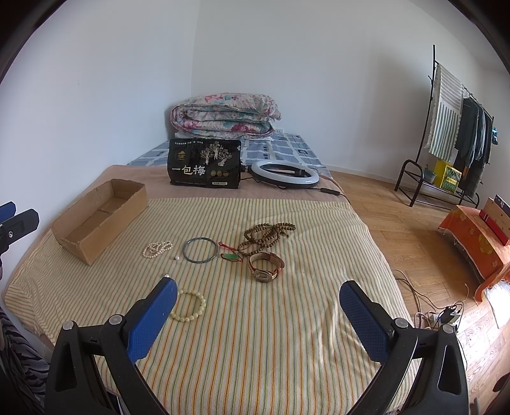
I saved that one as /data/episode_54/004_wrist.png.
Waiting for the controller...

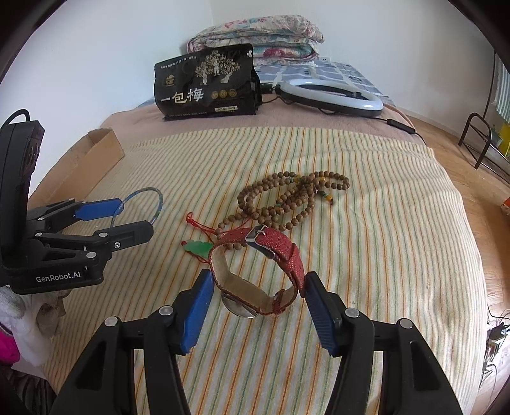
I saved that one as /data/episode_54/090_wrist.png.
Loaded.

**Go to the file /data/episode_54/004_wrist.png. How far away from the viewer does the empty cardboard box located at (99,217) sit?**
I'd estimate 41.2 cm.

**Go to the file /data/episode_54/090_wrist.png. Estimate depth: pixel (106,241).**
Somewhere near 10.5 cm.

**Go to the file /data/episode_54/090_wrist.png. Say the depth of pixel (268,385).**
Close to 10.3 cm.

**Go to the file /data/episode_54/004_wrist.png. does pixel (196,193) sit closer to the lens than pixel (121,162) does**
yes

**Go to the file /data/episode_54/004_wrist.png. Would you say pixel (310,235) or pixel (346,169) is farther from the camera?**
My answer is pixel (346,169).

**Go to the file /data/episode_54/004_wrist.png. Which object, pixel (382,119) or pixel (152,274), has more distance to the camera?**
Pixel (382,119) sits farther back.

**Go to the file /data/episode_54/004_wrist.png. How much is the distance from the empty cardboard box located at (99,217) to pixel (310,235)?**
Best guess: 55.8 cm.

